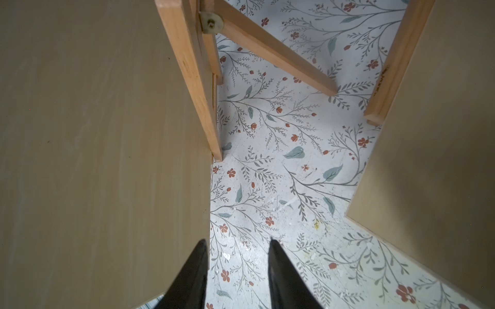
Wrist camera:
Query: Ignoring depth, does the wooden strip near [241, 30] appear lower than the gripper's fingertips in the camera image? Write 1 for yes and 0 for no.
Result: 0
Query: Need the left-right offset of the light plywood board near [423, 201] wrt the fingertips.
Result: 14.4 cm right
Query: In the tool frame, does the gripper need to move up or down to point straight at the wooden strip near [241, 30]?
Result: up
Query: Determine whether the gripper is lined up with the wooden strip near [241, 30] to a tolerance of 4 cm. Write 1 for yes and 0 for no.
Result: 0
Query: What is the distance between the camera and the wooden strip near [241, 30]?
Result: approx. 13.4 cm
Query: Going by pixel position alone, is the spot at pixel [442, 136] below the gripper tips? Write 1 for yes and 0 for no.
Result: 0
